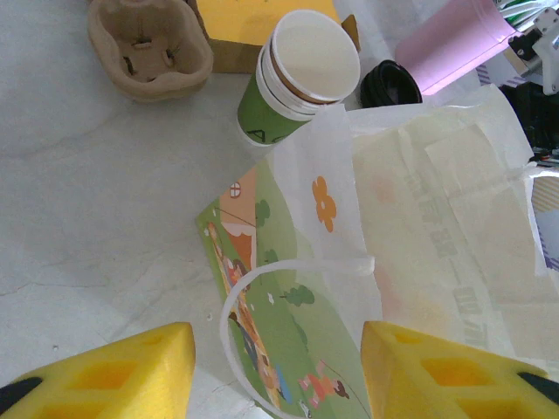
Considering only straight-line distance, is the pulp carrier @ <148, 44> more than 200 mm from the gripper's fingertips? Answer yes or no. yes
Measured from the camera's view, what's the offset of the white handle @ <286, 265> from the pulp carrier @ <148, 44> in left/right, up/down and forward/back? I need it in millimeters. 143 mm right; 212 mm down; 171 mm back
